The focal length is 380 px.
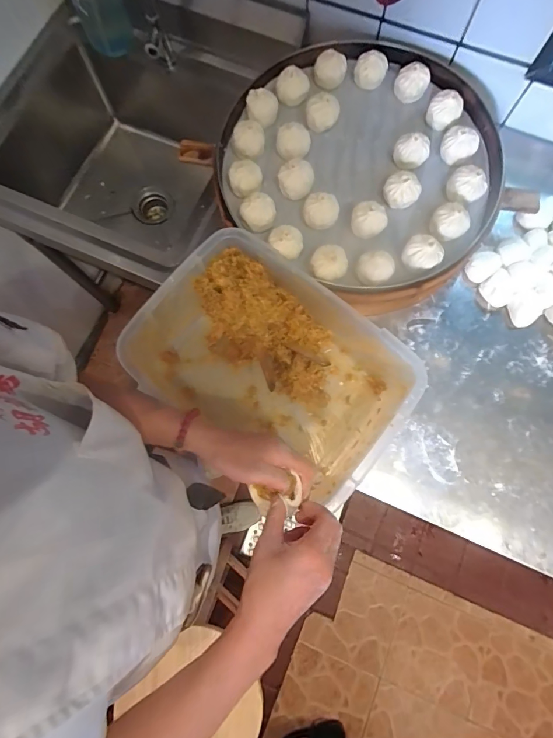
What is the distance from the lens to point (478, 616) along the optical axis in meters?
1.267

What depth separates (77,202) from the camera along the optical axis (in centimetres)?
103.6

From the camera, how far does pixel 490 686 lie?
4.017 feet

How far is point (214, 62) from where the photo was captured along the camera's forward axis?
0.871 metres

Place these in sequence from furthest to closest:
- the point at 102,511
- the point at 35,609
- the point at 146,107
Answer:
the point at 146,107, the point at 102,511, the point at 35,609

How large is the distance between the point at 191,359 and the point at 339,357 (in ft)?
0.889

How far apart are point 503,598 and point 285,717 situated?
821 mm

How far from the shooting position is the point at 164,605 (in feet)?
1.032

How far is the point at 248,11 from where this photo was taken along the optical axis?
30.47 inches

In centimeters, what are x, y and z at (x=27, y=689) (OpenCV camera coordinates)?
(-13.0, 16.7, 19.7)

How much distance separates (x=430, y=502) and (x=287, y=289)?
42.8 centimetres

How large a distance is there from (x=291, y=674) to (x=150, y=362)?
1193mm

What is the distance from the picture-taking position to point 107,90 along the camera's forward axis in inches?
40.04

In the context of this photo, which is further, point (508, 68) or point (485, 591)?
point (485, 591)

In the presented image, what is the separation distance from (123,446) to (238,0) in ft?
3.032

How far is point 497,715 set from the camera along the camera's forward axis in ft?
3.969

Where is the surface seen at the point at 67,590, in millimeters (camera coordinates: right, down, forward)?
(-129, 136, 232)

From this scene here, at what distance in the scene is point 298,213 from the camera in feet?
2.174

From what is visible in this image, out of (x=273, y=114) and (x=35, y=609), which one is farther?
(x=273, y=114)

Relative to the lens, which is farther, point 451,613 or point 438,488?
point 451,613

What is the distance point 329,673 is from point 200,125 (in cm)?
172.0

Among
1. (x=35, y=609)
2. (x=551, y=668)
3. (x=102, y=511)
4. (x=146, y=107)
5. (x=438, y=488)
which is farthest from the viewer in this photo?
(x=551, y=668)

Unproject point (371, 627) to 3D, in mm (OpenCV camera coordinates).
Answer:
(318, 866, 1263)
